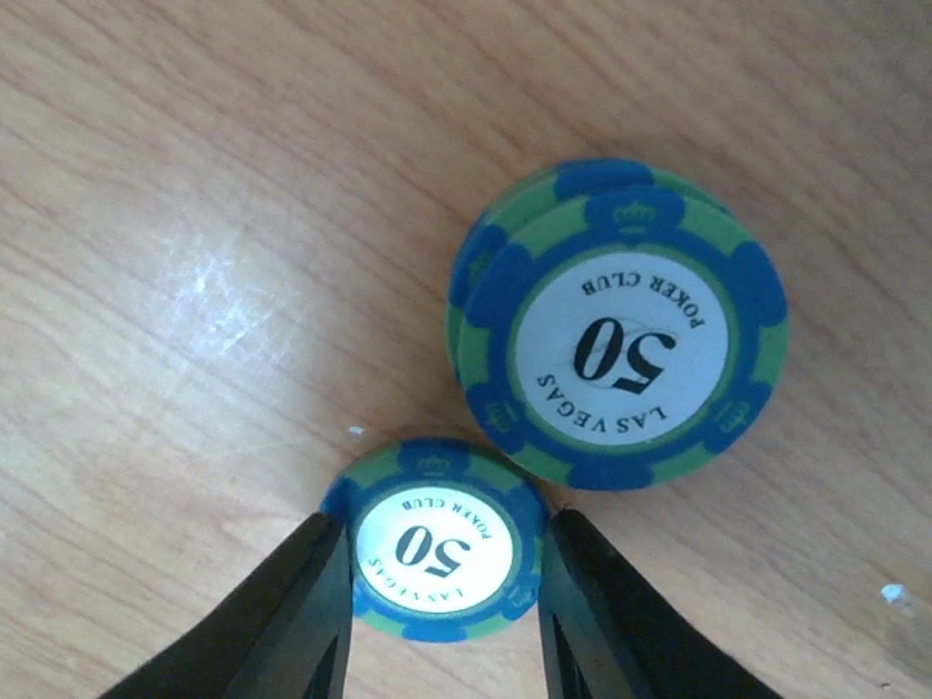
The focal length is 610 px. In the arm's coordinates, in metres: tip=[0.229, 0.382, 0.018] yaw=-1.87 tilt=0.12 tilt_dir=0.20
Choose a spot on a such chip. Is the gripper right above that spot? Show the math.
Such chip: at (445, 521)
Where the gripper would land: (445, 541)
Offset right in the image ≈ 0.001 m
Offset up in the image ≈ 0.004 m
Image right, in the arm's axes = (cos(yaw), sin(yaw)) = (cos(-1.87), sin(-1.87)) = (-0.295, -0.956)
Image up, in the arm's axes = (-sin(yaw), cos(yaw)) = (0.956, -0.295)
Move = offset right × image right + offset up × image up = 0.001 × (-0.295, -0.956) + 0.004 × (0.956, -0.295) = (0.004, -0.002) m
Target = tip + move = (0.229, 0.382) + (0.004, -0.002) = (0.233, 0.380) m
Distance to move = √(0.004² + (-0.002)²) = 0.004 m
Lined up (within 0.02 m)? 0.004 < 0.02, so yes
